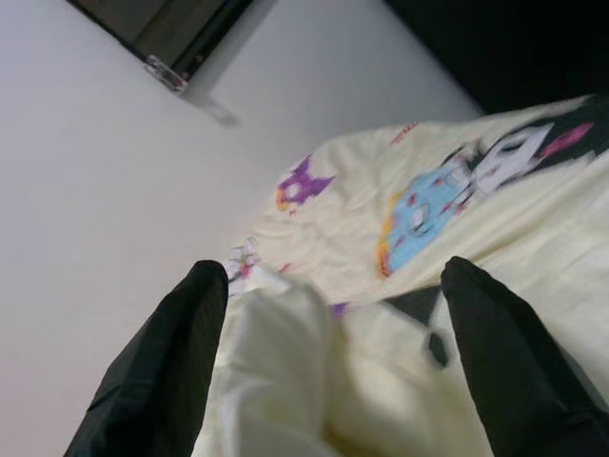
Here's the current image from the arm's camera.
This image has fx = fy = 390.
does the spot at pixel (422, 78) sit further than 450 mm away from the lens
yes
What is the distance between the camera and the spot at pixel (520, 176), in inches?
approx. 12.5 in
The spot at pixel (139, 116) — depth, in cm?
approx. 77.8 cm
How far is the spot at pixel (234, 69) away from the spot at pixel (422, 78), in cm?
approx. 46.8 cm
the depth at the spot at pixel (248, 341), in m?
approx. 0.172 m
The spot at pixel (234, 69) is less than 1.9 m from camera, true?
yes
